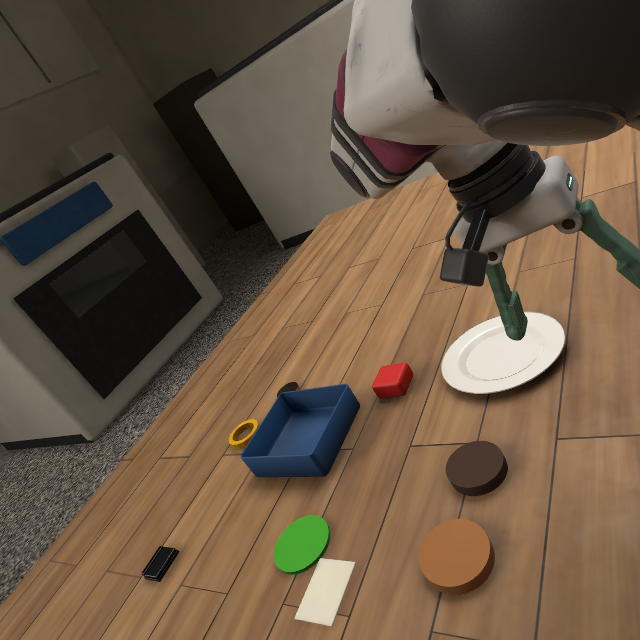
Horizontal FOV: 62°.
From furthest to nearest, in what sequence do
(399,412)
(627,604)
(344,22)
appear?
(344,22), (399,412), (627,604)

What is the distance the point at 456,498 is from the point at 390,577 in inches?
4.31

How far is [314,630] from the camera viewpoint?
533mm

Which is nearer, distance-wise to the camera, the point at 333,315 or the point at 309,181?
the point at 333,315

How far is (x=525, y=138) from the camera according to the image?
0.526 feet

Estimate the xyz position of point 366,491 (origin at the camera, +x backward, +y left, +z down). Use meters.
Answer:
(-0.654, -0.058, 0.213)

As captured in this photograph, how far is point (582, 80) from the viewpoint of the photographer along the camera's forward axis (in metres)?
0.130

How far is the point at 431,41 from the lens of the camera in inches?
5.84

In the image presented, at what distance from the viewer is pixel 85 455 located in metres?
3.443

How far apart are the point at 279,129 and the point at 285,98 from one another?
0.260 meters

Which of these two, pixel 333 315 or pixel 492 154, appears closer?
pixel 492 154

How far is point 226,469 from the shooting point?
2.802ft

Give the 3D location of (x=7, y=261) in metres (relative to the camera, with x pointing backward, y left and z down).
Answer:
(-3.297, 1.954, -0.366)

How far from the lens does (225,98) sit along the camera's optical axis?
4290mm

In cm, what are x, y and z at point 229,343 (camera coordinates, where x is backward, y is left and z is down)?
(-130.7, 22.4, 5.8)

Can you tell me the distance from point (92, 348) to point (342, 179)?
231.0 centimetres

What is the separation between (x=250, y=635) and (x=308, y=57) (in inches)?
155.50

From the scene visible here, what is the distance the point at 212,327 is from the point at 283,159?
1.524 metres

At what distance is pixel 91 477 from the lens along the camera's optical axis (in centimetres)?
312.8

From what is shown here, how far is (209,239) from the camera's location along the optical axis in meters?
7.299

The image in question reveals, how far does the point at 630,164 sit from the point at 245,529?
3.102 ft

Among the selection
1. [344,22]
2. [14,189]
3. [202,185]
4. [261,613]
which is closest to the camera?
[261,613]

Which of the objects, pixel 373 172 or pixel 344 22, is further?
pixel 344 22
